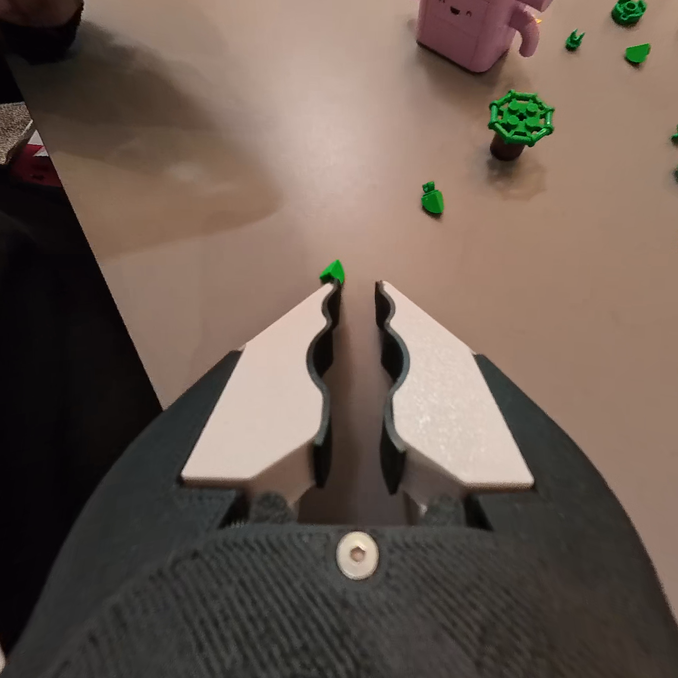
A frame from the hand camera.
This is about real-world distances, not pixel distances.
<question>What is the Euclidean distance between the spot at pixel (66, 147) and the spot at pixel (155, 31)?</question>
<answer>8.9 centimeters</answer>
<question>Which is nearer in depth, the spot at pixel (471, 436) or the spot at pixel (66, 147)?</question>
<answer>the spot at pixel (471, 436)</answer>
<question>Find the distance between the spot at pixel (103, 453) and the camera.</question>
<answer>15.3 centimeters</answer>
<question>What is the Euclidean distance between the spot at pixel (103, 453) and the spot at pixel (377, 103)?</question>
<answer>21.0 centimeters</answer>
